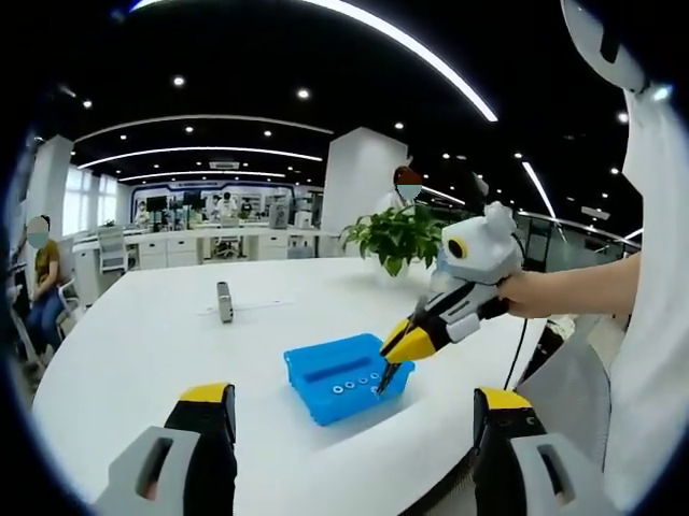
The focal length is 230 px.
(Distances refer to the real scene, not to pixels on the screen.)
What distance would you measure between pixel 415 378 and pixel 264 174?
5.936 meters

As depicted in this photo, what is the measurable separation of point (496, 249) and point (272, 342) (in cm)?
42.0

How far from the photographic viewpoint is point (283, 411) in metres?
0.262

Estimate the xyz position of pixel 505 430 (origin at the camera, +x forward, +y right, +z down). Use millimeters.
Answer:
(57, 55, 57)

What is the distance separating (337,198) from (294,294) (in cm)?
298.1

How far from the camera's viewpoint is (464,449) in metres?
0.208

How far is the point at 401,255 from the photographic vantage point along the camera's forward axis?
2.596 ft

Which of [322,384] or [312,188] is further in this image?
[312,188]

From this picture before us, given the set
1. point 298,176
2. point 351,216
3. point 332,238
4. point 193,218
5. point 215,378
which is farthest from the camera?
point 298,176

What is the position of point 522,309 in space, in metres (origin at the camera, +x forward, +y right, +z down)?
(0.212, 0.191, 0.035)

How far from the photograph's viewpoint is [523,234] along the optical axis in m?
4.077

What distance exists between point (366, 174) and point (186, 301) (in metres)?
3.008

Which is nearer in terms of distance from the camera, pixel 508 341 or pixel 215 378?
pixel 215 378

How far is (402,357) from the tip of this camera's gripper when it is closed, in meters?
0.104

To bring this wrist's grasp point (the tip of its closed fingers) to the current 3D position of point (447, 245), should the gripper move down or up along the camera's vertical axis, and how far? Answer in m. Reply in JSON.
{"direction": "up", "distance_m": 0.095}

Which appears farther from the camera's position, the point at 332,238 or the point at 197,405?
the point at 332,238

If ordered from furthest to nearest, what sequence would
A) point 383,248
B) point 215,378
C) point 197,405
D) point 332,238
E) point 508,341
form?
1. point 332,238
2. point 383,248
3. point 508,341
4. point 215,378
5. point 197,405

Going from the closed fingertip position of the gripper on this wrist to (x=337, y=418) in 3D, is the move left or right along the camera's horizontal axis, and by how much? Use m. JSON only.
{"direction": "left", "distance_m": 0.030}

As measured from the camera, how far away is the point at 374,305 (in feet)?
2.242

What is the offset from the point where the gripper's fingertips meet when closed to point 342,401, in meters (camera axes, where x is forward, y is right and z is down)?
(0.132, -0.022, 0.091)

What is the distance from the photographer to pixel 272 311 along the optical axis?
569 mm

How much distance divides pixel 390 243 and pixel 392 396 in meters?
0.575

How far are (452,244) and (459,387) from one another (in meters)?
0.267

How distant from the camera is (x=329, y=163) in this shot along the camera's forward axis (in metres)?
3.551

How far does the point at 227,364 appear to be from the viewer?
0.330m

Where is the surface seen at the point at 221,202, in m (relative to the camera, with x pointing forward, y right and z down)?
(4.450, -3.223, -1.797)

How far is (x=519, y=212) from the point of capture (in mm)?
4073
